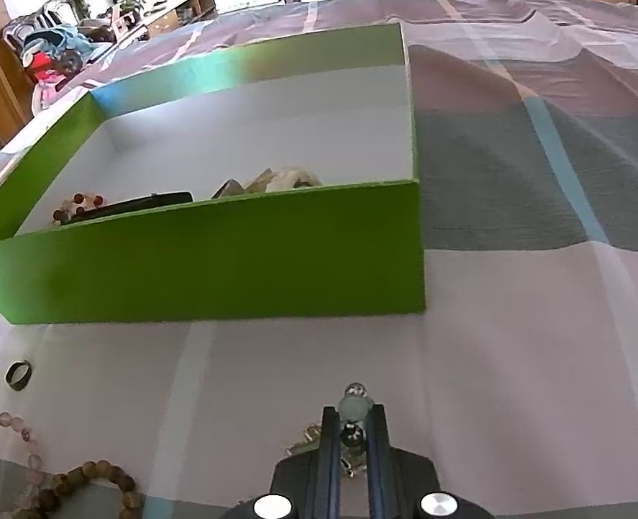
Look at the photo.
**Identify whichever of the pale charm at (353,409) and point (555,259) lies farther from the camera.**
point (555,259)

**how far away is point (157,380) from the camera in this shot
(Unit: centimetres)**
20.3

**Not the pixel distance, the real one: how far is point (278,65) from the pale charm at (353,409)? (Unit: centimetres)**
28.5

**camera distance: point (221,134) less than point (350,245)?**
No

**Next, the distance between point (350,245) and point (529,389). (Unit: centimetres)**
9.3

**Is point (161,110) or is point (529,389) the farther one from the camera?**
point (161,110)

